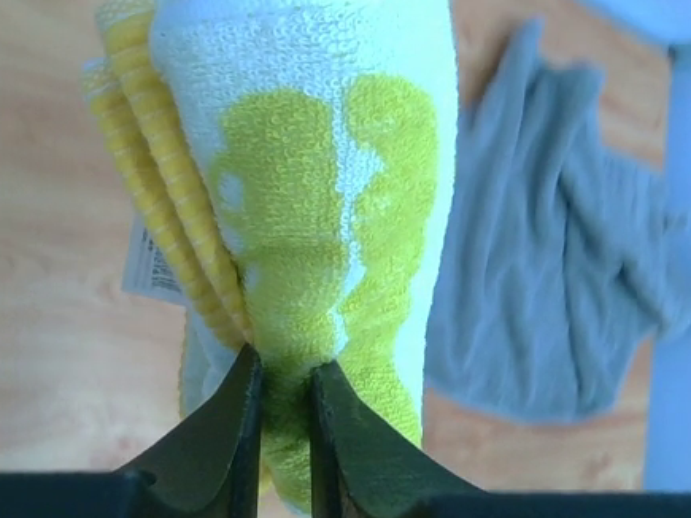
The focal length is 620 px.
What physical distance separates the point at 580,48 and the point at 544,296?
273mm

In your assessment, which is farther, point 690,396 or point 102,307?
point 690,396

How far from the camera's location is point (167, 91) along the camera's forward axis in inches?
4.31

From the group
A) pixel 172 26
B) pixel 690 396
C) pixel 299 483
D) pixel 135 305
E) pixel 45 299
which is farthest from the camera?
pixel 690 396

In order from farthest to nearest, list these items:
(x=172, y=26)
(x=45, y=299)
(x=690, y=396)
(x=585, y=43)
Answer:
(x=690, y=396)
(x=585, y=43)
(x=45, y=299)
(x=172, y=26)

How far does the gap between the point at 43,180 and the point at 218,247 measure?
9.88 inches

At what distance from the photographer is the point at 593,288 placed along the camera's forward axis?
0.686m

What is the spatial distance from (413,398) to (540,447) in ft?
1.852

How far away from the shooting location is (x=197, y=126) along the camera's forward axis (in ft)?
0.353

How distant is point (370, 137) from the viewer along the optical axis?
10.9 cm

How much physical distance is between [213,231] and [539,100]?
532 millimetres

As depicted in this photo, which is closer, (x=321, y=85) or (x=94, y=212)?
(x=321, y=85)

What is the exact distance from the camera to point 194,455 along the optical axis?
81 mm

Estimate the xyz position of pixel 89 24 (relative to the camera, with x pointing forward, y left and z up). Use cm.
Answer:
(34.4, 14.6, 13.4)

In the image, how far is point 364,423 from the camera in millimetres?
97

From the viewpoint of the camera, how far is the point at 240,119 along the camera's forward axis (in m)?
0.105

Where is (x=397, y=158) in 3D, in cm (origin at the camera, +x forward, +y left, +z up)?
(11.4, -0.9, 1.8)

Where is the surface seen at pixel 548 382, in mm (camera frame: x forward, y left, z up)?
(652, -208, -127)

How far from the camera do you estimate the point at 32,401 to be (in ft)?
1.061

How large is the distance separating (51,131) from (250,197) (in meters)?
0.269

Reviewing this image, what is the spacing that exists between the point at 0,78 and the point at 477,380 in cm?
44.9

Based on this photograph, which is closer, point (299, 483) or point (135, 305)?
point (299, 483)

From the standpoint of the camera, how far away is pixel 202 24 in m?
0.100
